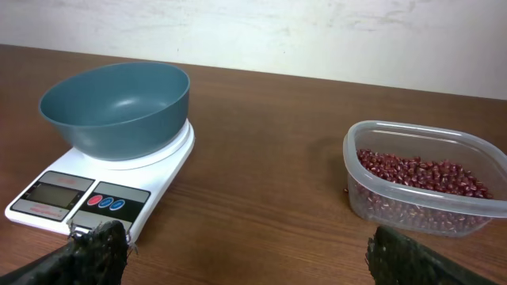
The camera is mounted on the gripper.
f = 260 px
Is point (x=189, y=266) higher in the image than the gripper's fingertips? No.
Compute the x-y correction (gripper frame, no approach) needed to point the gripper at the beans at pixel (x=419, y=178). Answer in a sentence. Move 18.5 centimeters to the right and 8.3 centimeters down.
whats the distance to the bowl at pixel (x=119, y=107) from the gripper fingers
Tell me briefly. approx 36.0 centimeters
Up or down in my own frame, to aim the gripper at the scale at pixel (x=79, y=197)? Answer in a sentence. It's down in the gripper's frame.
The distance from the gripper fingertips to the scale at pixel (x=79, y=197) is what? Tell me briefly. 27.0 centimeters in a straight line.
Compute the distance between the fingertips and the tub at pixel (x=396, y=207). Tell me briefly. About 21.1 centimeters straight-line.
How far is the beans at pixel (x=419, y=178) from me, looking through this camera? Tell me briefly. About 28.2 centimeters.
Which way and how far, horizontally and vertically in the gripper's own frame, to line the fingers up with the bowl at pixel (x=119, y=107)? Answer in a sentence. Aligning the claw with the bowl at pixel (x=119, y=107) in gripper coordinates takes 19.9 centimeters to the left and 4.0 centimeters down.
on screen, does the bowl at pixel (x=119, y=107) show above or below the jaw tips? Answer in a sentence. The bowl at pixel (x=119, y=107) appears above the jaw tips in the photo.
